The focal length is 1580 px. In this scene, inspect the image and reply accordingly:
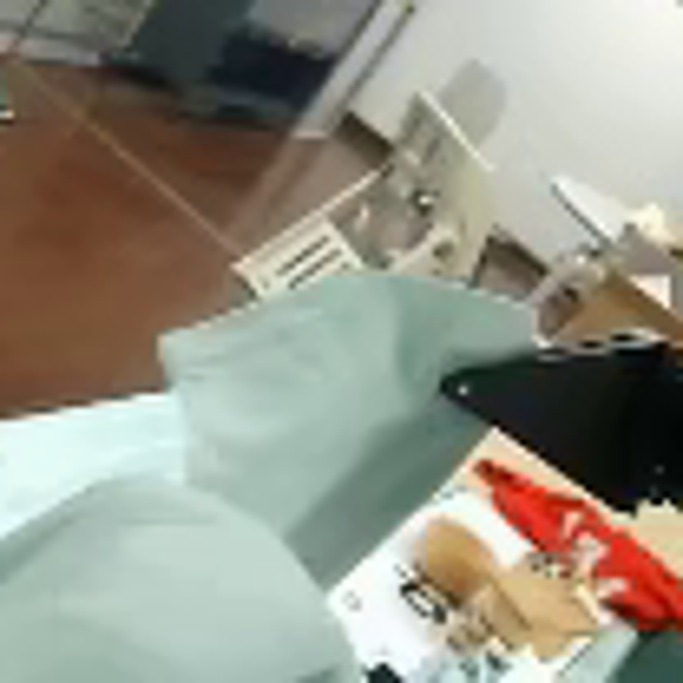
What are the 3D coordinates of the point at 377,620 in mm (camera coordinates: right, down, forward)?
(38, 283, 1598)

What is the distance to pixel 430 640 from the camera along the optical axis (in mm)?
1637

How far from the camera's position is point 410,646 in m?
1.596

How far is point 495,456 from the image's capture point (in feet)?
7.622

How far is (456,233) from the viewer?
15.551 feet

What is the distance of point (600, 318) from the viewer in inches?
124.68

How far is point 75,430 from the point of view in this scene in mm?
1568

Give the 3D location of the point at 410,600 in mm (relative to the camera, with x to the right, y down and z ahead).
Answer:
(75, 278, 1691)

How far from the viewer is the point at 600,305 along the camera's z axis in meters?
3.168

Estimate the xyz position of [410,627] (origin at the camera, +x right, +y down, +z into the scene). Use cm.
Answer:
(7.3, 29.6, 163.6)

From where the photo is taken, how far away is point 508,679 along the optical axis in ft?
5.076

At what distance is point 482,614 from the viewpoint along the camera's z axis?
1672 millimetres
